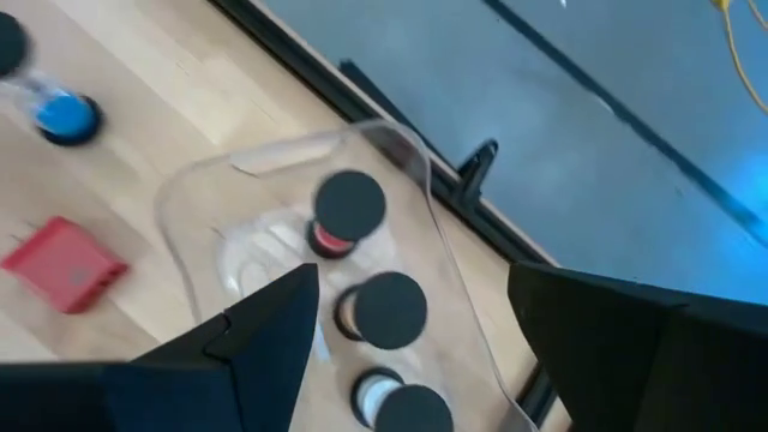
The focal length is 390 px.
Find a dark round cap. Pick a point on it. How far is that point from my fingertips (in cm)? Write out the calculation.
Where the fingertips would meet: pixel (420, 282), depth ≈ 10.9 cm
Dark round cap: pixel (351, 203), depth ≈ 24.5 cm
Ahead = object depth − fingertip depth = 24.5 − 10.9 = 13.6 cm
Right of the fingertips ≈ -3.0 cm
Down from the fingertips ≈ -2.6 cm
Total distance = √(ahead² + right² + down²) = √(13.6² + (-3.0)² + (-2.6)²) = 14.2 cm
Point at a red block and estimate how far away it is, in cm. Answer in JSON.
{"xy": [60, 262], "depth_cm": 26.7}
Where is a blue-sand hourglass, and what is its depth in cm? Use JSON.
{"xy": [65, 112], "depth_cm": 29.8}
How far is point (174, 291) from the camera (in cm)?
30.2
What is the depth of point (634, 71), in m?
1.675
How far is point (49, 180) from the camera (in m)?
0.302
